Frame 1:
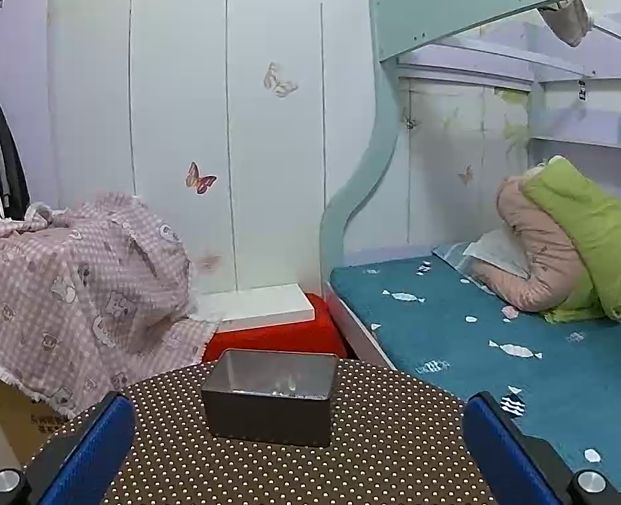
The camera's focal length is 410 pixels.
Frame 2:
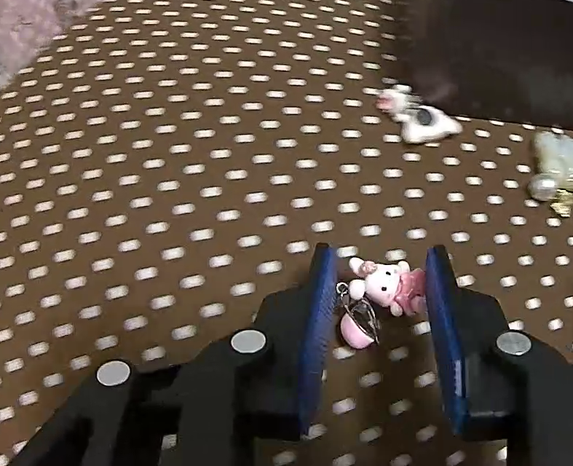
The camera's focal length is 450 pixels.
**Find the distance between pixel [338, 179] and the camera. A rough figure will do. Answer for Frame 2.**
162 mm

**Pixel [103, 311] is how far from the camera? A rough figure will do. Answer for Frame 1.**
1008 mm

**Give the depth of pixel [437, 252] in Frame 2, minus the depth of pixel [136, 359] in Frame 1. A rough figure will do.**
-1070 mm

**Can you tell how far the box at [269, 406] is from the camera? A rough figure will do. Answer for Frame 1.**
405 mm

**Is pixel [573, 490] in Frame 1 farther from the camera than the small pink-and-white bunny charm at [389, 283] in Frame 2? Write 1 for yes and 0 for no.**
0

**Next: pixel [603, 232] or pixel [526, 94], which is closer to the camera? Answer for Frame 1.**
pixel [603, 232]

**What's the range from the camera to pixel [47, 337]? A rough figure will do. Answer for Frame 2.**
130 mm

